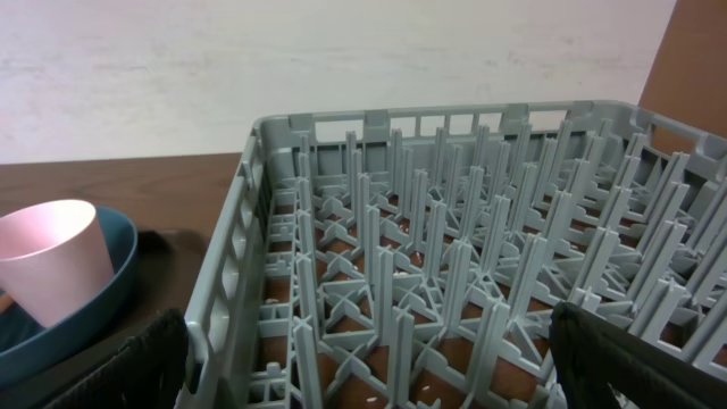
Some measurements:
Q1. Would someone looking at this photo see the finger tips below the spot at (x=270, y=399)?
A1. No.

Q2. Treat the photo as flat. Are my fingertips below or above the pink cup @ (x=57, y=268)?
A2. Below.

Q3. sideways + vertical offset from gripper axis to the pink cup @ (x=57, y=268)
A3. Left 21.1 centimetres and down 7.6 centimetres.

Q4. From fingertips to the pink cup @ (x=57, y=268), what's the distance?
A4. About 26.3 centimetres.

